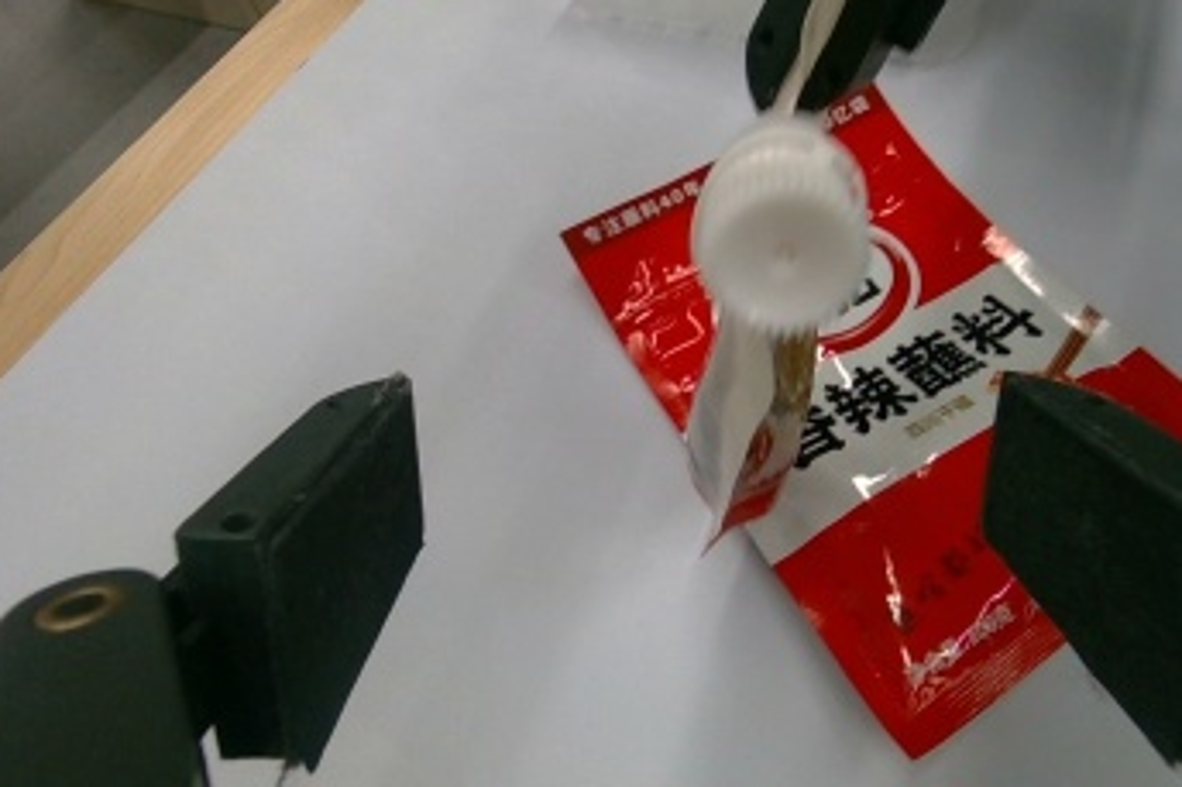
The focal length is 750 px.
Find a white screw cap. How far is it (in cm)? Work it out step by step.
Pixel: (778, 228)
Opposite edges: (719, 164), (850, 296)
Size in pixels = sqrt((850 - 719)^2 + (296 - 164)^2) = 186 px
Actual size ≈ 2.3 cm
Depth = focal length * actual size / size in pixels = 750 * 2.3 / 186 = 9.3 cm
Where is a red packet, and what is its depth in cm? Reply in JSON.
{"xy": [932, 623], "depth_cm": 21.8}
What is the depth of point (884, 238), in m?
0.306
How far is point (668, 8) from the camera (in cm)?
39.4
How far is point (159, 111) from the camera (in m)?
1.428
